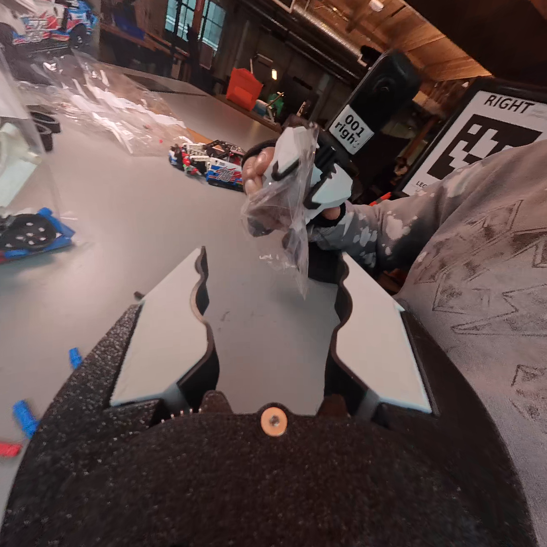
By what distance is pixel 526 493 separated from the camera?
0.146 metres

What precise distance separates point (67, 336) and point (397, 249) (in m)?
0.445

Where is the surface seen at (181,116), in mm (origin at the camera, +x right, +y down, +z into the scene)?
(-294, -501, 733)

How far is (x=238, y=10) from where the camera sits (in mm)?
4838

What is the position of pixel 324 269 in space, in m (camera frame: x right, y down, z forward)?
(0.089, -0.007, 0.395)

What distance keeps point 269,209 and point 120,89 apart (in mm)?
624

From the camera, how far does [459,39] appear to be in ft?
10.103

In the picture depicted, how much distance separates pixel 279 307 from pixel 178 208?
22.9 cm

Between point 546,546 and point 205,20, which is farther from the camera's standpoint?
point 205,20

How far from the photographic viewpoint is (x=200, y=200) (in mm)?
423

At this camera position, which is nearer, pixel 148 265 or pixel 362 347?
pixel 362 347

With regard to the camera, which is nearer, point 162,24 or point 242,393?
point 242,393

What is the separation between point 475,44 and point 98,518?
5110mm

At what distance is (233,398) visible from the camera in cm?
18.7

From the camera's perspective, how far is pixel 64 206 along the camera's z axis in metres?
0.262

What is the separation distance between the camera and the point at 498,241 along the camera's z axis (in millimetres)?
226

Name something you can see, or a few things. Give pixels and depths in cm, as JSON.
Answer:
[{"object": "partly built toy car", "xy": [213, 165], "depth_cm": 48.1}, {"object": "black wheel", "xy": [32, 234], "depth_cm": 19.5}]

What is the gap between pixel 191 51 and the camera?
250.4cm
